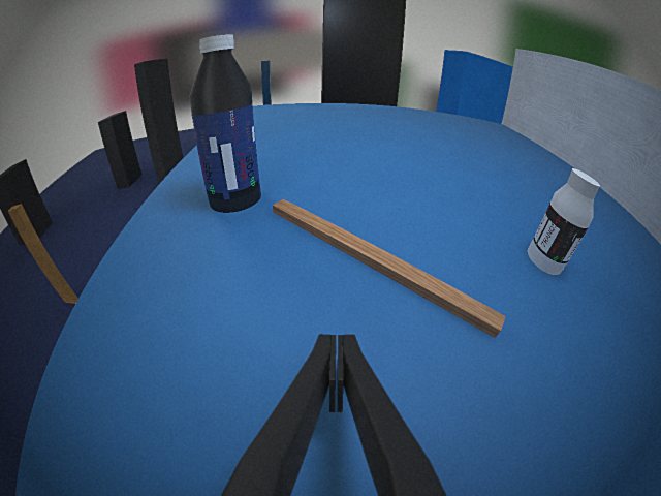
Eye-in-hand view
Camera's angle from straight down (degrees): 50
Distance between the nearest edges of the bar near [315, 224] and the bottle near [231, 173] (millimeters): 27
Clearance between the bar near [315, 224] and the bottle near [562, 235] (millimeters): 96
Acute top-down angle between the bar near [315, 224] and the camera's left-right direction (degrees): 40
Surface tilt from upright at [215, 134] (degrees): 0
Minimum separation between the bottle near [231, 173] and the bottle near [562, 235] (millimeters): 279
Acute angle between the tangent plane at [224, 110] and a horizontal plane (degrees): 89
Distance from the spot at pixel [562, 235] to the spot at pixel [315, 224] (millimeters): 219
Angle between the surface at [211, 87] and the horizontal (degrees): 64
